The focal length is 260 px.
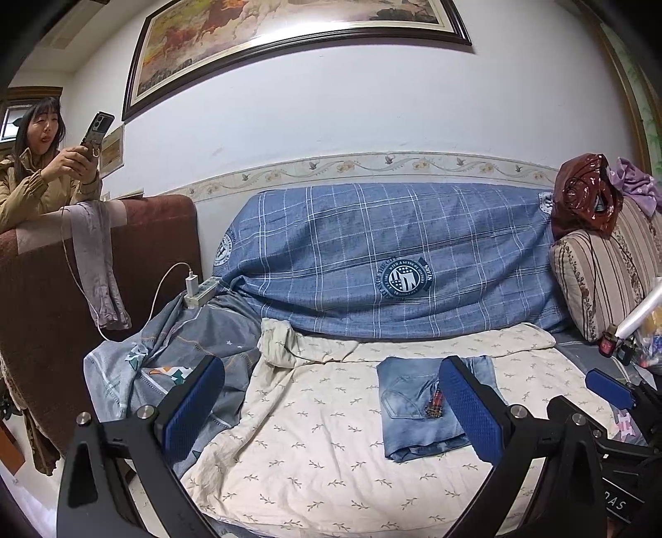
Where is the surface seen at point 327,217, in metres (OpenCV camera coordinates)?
(-0.008, -0.198, 0.730)

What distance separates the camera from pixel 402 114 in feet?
2.721

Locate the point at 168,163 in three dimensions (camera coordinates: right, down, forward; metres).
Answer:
(-0.835, -0.627, 1.004)

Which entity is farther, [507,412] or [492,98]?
[492,98]

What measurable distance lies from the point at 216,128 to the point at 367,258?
3.068 ft

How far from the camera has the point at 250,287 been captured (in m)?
0.708

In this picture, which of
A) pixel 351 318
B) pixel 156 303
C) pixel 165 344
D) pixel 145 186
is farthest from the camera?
pixel 145 186

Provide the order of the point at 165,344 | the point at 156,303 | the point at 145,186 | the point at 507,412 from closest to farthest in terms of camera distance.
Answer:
the point at 507,412
the point at 165,344
the point at 156,303
the point at 145,186

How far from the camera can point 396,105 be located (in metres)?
0.820

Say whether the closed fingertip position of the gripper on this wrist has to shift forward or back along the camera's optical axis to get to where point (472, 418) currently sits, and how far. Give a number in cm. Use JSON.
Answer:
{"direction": "back", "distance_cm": 5.6}

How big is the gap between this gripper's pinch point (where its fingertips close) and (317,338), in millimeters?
570

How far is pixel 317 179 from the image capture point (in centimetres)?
95.5

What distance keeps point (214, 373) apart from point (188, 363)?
0.443 meters

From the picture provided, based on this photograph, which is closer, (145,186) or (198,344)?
(198,344)

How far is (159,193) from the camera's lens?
1.058 m

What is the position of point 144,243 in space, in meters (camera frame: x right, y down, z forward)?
(-0.665, -0.148, 0.722)

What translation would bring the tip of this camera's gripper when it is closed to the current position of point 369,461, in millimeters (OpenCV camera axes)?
(63, 247, 200)

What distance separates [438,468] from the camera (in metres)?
0.292

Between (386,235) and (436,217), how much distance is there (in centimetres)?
16.5

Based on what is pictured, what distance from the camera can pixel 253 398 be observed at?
474mm

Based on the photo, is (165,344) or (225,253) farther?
(225,253)

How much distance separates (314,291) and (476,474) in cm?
58.4

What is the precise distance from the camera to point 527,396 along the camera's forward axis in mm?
361

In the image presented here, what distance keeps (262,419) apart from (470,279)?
636 millimetres

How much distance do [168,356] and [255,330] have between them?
25.9 cm

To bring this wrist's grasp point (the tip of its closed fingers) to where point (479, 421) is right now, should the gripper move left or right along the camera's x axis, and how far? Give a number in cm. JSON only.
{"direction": "right", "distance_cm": 5.3}

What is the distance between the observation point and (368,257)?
0.716m
